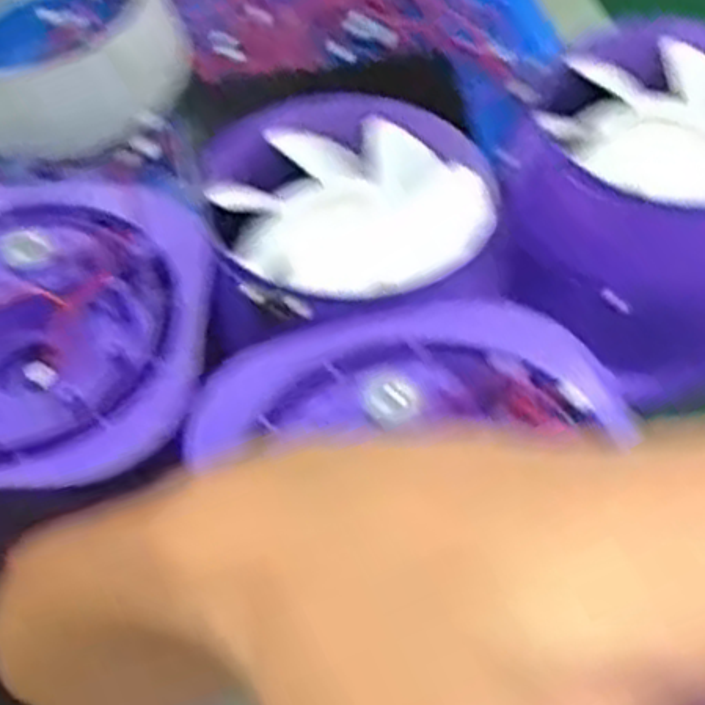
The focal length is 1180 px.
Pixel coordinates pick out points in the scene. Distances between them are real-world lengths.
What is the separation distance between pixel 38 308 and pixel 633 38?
268mm

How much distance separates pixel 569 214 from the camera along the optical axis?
0.470 meters

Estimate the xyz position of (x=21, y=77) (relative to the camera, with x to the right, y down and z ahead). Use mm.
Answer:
(-155, -129, 548)

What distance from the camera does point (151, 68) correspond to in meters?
0.592

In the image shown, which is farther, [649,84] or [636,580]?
[649,84]

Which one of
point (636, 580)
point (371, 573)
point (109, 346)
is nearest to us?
point (636, 580)

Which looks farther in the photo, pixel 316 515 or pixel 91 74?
pixel 91 74

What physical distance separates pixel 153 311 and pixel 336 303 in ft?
0.221

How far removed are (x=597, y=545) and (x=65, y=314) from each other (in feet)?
1.052

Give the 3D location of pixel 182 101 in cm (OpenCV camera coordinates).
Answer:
(-8.9, -13.2, 61.6)

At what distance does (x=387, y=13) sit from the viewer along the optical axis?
2.101ft

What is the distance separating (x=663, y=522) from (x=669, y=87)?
392 mm

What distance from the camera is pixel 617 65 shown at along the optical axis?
0.500 metres

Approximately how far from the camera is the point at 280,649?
172 mm

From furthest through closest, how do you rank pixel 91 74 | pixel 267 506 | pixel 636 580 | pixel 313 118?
1. pixel 91 74
2. pixel 313 118
3. pixel 267 506
4. pixel 636 580

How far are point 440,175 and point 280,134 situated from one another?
69 mm

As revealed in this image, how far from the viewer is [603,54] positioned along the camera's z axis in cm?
49.8

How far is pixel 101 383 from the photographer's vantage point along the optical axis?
417 millimetres

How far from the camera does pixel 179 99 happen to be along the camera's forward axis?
0.614 meters

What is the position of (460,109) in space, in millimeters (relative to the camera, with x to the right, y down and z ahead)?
(56, -126, 612)

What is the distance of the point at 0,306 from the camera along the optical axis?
1.432 feet

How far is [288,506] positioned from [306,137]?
33.1 centimetres

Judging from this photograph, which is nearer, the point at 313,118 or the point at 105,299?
the point at 105,299
